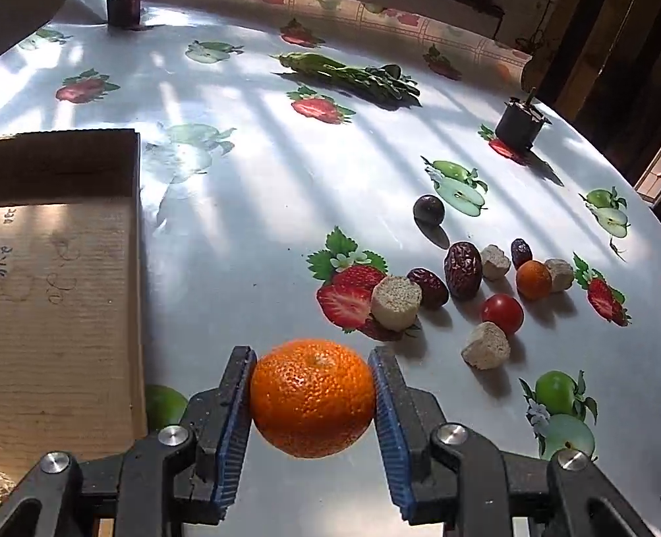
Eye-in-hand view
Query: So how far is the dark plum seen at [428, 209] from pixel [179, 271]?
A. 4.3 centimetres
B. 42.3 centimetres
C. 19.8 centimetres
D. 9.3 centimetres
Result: C
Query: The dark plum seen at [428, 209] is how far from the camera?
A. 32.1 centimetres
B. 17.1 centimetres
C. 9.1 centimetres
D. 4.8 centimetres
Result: A
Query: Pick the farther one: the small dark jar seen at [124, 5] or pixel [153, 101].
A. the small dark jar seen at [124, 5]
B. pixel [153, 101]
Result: A
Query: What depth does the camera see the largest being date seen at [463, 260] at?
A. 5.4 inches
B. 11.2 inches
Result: B
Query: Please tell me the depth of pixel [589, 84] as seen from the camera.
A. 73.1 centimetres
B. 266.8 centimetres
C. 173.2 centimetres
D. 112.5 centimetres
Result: D
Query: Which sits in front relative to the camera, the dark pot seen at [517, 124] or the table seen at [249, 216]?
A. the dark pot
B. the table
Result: B
